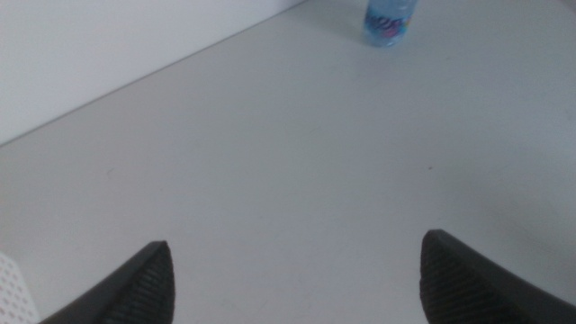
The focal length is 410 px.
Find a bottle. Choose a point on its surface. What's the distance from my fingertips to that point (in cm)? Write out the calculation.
Where the fingertips would meet: pixel (304, 262), depth ≈ 11.9 cm
Bottle: pixel (389, 13), depth ≈ 54.8 cm
Ahead = object depth − fingertip depth = 54.8 − 11.9 = 42.9 cm
Right of the fingertips ≈ 12.6 cm
Down from the fingertips ≈ -23.1 cm
Straight-line distance = √(ahead² + right² + down²) = √(42.9² + 12.6² + (-23.1)²) = 50.3 cm
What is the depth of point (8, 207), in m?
0.503
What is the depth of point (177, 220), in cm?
49.0
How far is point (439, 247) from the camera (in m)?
0.105
